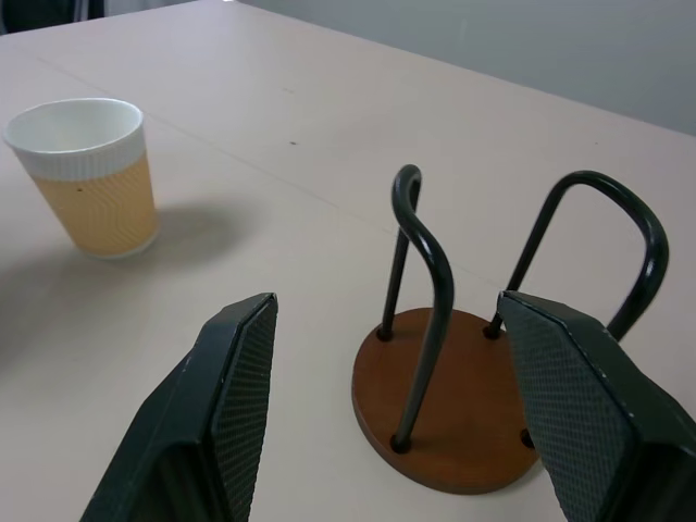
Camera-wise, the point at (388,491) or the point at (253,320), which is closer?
the point at (253,320)

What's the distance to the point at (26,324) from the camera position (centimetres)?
approx. 24.9 cm

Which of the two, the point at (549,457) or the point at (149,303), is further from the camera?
the point at (149,303)

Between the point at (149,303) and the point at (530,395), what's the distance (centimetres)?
approx. 24.1 cm

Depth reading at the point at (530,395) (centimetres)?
approx. 8.8 cm

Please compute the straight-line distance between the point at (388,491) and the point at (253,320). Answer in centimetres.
approx. 14.8 cm

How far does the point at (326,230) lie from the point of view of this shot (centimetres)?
approx. 32.9 cm

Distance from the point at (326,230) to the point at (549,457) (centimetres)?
approx. 26.2 cm

